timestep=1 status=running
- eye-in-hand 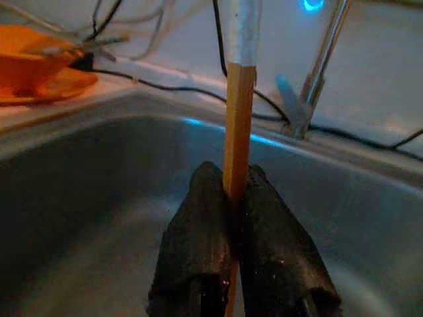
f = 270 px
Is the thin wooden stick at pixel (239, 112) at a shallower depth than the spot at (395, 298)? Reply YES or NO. YES.
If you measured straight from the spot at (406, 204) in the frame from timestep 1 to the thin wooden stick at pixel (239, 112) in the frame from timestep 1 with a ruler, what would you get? About 34.1 centimetres.
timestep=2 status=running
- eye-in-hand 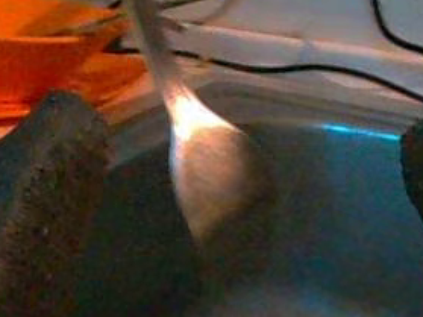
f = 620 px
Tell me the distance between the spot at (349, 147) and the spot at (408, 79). About 9.5 centimetres.
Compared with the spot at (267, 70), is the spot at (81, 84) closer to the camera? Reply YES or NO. YES.
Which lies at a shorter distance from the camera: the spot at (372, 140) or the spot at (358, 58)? The spot at (372, 140).
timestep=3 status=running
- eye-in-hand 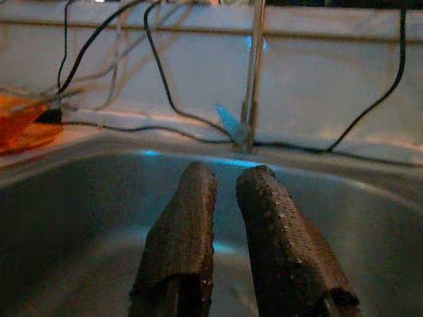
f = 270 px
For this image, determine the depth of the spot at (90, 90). About 53.2 centimetres.
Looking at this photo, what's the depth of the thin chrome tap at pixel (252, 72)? About 41.5 centimetres.
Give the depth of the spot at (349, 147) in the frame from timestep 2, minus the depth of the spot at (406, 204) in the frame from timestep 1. 13.0 centimetres.
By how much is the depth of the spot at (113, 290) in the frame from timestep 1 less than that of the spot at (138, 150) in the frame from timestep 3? 12.1 centimetres.
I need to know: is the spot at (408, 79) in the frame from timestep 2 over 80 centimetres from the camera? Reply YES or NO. NO.
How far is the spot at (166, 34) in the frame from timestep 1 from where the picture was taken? About 44.9 centimetres.
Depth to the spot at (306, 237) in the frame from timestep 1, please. About 6.3 centimetres.
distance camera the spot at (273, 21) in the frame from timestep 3 About 40.6 centimetres.
